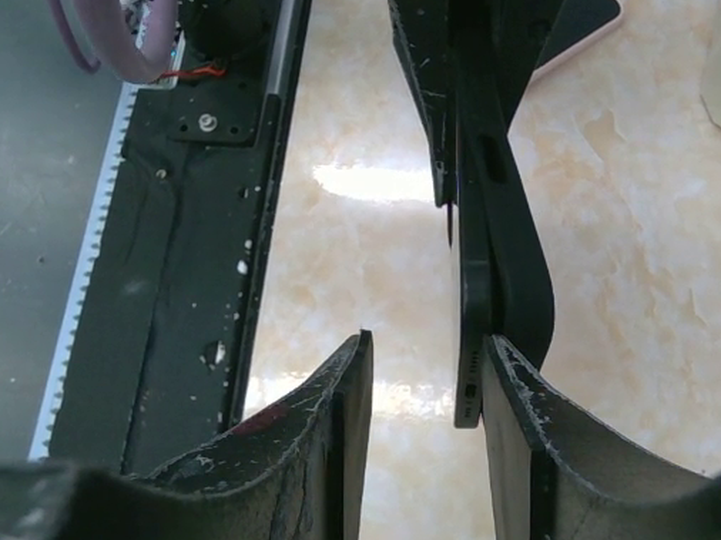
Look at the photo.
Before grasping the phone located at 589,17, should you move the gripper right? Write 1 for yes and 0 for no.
1
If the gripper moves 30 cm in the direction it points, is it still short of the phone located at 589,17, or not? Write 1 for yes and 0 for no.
1
